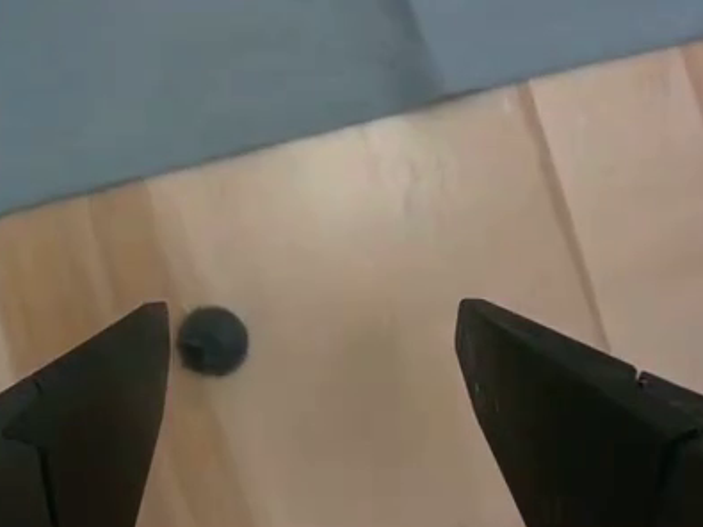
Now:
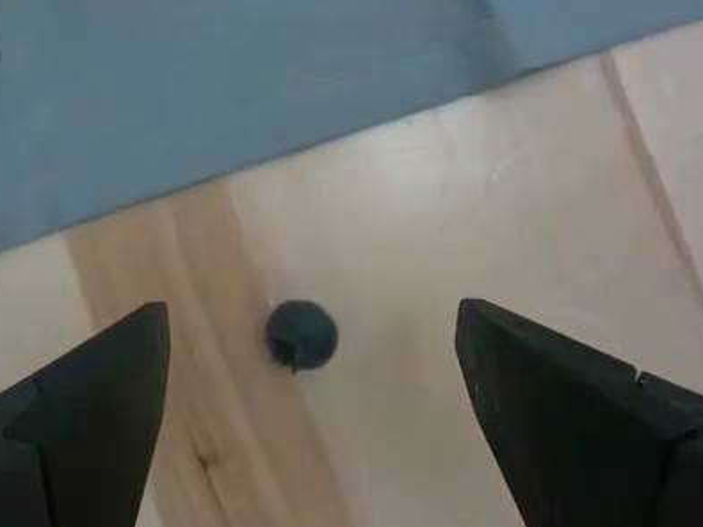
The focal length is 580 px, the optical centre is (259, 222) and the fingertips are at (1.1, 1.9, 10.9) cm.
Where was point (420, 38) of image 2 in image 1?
[351, 56]
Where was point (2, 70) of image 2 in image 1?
out of view
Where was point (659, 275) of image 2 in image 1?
[562, 297]
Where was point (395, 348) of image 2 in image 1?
[311, 356]
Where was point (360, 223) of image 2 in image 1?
[281, 233]
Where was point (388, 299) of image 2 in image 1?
[305, 309]
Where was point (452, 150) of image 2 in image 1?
[376, 167]
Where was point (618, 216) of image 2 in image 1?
[528, 240]
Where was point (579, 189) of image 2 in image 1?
[493, 212]
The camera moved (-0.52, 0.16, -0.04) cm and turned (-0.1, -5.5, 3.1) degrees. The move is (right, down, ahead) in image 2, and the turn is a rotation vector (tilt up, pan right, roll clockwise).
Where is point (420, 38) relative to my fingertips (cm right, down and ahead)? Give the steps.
Match in image 1: (351, 56)
Lens distortion: small, but there's too little parallax to triangulate reliably
Estimated depth ~ 13.3 cm
Right of the camera = (x - centre x) * depth / focal length = (420 - 259) * 13.3 / 580 = 3.7 cm
Down from the camera = (y - centre y) * depth / focal length = (38 - 222) * 13.3 / 580 = -4.2 cm
Offset = (right, down, depth) - fingertips = (3.7, -4.2, 13.3) - (1.1, 1.9, 10.9) = (2.6, -6.1, 2.4) cm
Between the fingers? no
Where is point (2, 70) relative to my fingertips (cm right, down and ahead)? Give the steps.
Match in image 1: out of view, so can't triangulate
Estimated depth ~ 13.0 cm
Right of the camera = (x - centre x) * depth / focal length = (2 - 259) * 13.0 / 580 = -5.8 cm
Down from the camera = (y - centre y) * depth / focal length = (70 - 222) * 13.0 / 580 = -3.4 cm
Offset = (right, down, depth) - fingertips = (-5.8, -3.4, 13.0) - (1.1, 1.9, 10.9) = (-6.9, -5.3, 2.1) cm
Between the fingers? no
